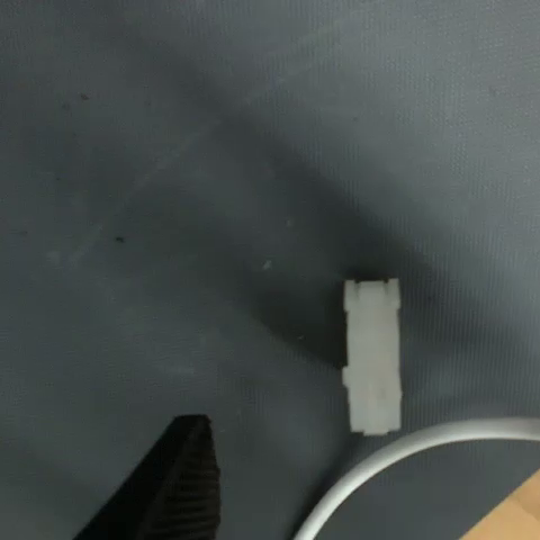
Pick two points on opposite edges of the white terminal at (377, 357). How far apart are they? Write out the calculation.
True size ≈ 1.0 cm
Opposite edges: (347, 357), (398, 357)
Apparent size = 398 - 347 = 51 px
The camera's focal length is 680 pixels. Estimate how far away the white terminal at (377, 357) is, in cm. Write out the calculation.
Distance = focal length * true size / apparent size = 680 * 1.0 / 51 = 13.3 cm
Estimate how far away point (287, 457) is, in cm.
17.0
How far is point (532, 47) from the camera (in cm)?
13.7
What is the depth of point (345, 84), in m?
0.140
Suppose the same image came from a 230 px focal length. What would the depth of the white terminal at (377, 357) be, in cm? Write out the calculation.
Distance = focal length * true size / apparent size = 230 * 1.0 / 51 = 4.5 cm
